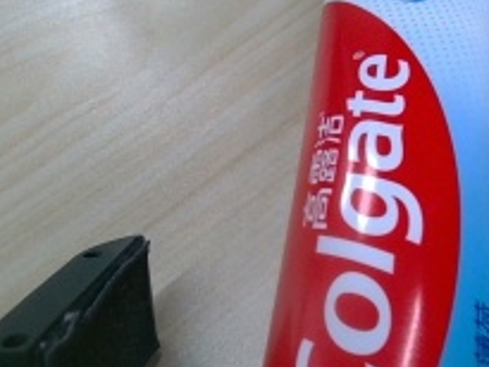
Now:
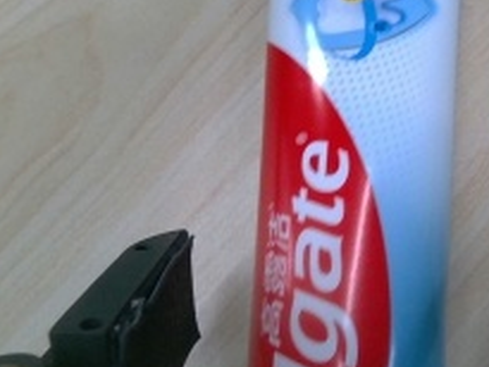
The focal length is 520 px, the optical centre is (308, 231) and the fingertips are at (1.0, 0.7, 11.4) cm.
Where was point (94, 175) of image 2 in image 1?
[129, 124]
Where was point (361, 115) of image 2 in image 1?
[421, 37]
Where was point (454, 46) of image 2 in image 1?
out of view
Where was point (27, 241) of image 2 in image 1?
[44, 177]
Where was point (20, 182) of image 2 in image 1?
[51, 124]
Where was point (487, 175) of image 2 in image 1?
out of view
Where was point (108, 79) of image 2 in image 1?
[158, 49]
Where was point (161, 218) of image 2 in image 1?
[191, 168]
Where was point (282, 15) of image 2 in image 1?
out of view
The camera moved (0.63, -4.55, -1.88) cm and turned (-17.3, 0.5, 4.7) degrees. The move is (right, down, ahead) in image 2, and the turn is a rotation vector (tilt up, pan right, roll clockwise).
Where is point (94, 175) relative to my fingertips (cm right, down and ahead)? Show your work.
In image 1: (129, 124)
Lens distortion: small
Without the rotation = (129, 124) rotated by (17.3, -0.5, -4.7) degrees = (87, -39)
Disparity in y = -39 − 175 = -214 px
Pixels from centre = -39 − 231 = -270 px
Depth = (focal length × move down − pixels from centre × move ahead) ÷ disparity = (520 × (-4.55) − (-270) × (-1.88)) ÷ (-214) = (-2366 − 507.6) ÷ (-214) = -2873.6 ÷ (-214) = 13.4 cm
Right of the camera = (x − centre x) × depth ÷ focal length = (94 − 308) × 13.4 ÷ 520 = -5.5 cm
Down from the camera = (y − centre y) × depth ÷ focal length = (175 − 231) × 13.4 ÷ 520 = -1.4 cm
From the fingertips = (right, down, depth) − fingertips = (-5.5, -1.4, 13.4) − (1.0, 0.7, 11.4) = (-6.5, -2.1, 2.0) cm
Between the fingers? no
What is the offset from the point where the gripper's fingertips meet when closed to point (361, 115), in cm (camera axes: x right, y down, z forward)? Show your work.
In image 1: (421, 37)
Lens distortion: small
Without the rotation = (421, 37) rotated by (17.3, -0.5, -4.7) degrees = (410, -182)
Disparity in y = -182 − 115 = -297 px
Pixels from centre = -182 − 231 = -413 px
Depth = (focal length × move down − pixels from centre × move ahead) ÷ disparity = (520 × (-4.55) − (-413) × (-1.88)) ÷ (-297) = (-2366 − 776.44) ÷ (-297) = -3142.44 ÷ (-297) = 10.6 cm
Right of the camera = (x − centre x) × depth ÷ focal length = (361 − 308) × 10.6 ÷ 520 = 1.1 cm
Down from the camera = (y − centre y) × depth ÷ focal length = (115 − 231) × 10.6 ÷ 520 = -2.4 cm
From the fingertips = (right, down, depth) − fingertips = (1.1, -2.4, 10.6) − (1.0, 0.7, 11.4) = (0.1, -3.1, -0.8) cm
Between the fingers? no
